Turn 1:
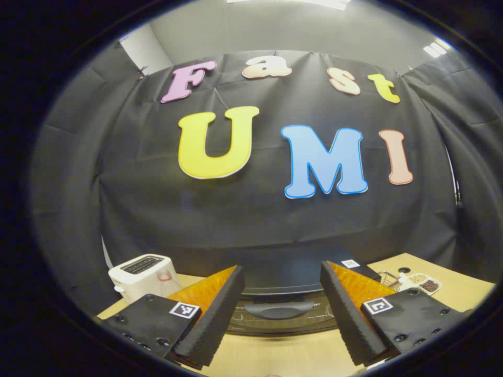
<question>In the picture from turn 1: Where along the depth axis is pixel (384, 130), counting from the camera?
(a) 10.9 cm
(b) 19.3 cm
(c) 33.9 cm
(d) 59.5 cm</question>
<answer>(d)</answer>
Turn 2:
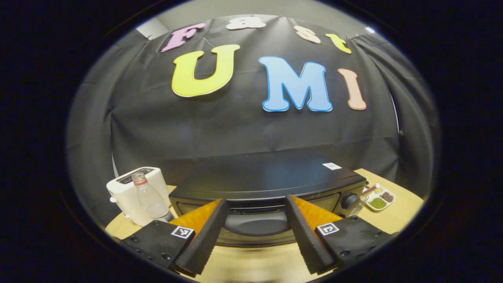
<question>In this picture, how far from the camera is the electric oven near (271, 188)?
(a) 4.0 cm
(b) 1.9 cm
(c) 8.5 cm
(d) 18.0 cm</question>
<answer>(d)</answer>
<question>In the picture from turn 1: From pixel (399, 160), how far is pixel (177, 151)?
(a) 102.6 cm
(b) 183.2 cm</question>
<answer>(a)</answer>
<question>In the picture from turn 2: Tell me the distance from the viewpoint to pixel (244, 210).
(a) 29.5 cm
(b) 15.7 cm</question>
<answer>(b)</answer>
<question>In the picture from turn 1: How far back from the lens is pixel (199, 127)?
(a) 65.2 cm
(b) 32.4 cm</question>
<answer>(a)</answer>
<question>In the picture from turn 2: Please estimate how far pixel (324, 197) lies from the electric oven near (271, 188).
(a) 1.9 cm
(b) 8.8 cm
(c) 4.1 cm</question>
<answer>(b)</answer>
